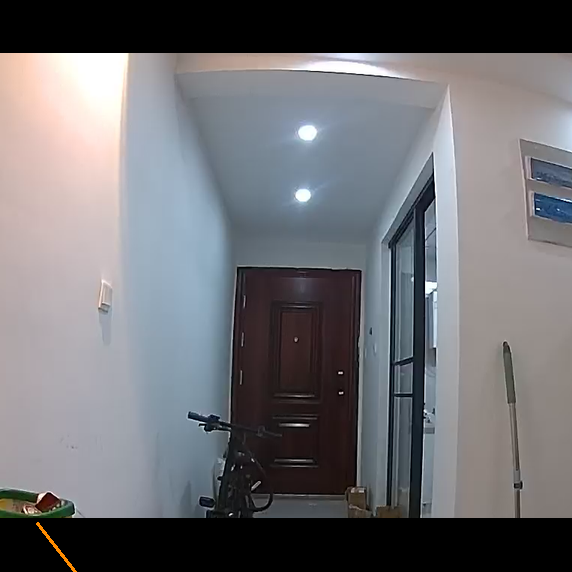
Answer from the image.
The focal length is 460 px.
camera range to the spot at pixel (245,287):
4.48 metres
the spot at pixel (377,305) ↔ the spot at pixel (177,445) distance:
2.08 metres
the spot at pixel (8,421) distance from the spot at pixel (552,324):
1.87 metres
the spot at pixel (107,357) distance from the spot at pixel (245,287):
3.00 metres
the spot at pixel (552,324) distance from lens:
1.64 metres
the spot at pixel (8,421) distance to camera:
0.88 metres
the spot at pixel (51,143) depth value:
1.05 metres
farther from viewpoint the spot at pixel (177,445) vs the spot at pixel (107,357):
The spot at pixel (177,445)
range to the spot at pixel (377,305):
3.77 metres
